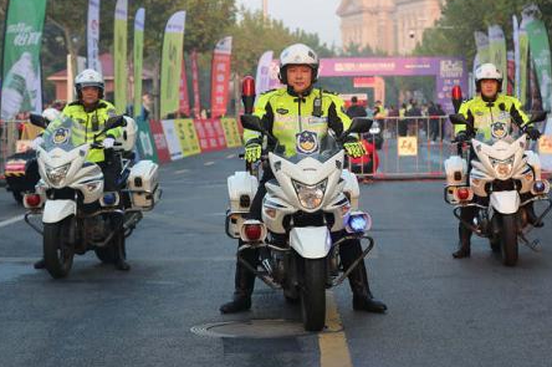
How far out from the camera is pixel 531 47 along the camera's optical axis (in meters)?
36.3

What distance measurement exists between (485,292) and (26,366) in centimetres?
393

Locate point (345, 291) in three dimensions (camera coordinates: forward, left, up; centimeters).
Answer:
(1015, -51, -81)

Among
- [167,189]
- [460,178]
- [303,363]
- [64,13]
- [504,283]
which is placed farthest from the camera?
[64,13]

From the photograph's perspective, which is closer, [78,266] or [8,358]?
[8,358]

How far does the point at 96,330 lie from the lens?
8444mm

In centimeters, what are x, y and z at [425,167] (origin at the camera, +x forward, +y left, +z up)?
(3060, -338, 36)

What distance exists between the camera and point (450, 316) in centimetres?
877

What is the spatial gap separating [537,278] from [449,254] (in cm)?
195

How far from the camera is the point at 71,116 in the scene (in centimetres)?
1177

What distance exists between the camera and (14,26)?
2627cm

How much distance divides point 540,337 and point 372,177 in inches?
732

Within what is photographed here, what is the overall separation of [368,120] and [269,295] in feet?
6.16

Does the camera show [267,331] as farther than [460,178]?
No

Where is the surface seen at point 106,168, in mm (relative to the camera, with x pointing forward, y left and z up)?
(12041, 1499, 132)

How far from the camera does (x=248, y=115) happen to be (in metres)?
8.50

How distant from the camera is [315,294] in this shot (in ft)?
26.4

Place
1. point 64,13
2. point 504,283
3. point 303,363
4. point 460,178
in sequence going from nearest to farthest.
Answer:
1. point 303,363
2. point 504,283
3. point 460,178
4. point 64,13

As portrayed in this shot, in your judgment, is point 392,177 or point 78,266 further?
point 392,177

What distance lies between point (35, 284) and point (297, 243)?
11.4 ft

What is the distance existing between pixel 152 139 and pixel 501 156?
2460 cm

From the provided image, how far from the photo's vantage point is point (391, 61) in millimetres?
79763

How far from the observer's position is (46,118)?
39.9ft
